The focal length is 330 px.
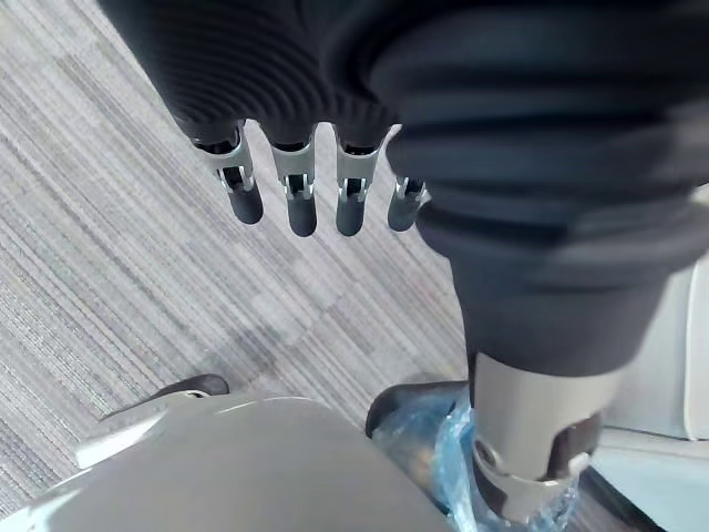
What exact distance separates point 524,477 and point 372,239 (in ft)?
2.034

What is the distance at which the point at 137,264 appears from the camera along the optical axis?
517 mm

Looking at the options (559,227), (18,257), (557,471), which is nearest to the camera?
(559,227)

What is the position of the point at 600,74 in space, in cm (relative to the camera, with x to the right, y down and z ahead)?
(2.7, -2.3, 3.8)

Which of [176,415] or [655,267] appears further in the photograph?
[176,415]

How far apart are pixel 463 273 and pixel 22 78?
2.498ft

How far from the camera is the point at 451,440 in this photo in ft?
1.271

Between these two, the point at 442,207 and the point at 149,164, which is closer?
the point at 442,207

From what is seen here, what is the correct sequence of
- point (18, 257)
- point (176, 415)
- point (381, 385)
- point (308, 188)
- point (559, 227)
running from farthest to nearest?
point (381, 385) > point (18, 257) > point (176, 415) > point (308, 188) > point (559, 227)

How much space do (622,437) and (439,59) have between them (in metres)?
0.734

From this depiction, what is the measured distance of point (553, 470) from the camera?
0.282ft

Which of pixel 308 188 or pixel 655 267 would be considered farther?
pixel 308 188

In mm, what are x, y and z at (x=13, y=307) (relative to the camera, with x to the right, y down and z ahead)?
(-473, 42, 447)

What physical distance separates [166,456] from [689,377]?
2.246 ft

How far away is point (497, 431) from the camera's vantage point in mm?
87

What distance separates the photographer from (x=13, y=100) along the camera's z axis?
1.613ft

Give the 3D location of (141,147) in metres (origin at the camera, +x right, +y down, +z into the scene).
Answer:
(-0.366, -0.212, 0.552)

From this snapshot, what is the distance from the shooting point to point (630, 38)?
0.117 feet

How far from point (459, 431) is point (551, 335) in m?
0.380

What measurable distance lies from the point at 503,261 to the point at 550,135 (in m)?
0.020

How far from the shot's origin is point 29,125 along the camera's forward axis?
19.46 inches

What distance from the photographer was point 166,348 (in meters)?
0.510

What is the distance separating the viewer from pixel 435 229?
6.5 centimetres
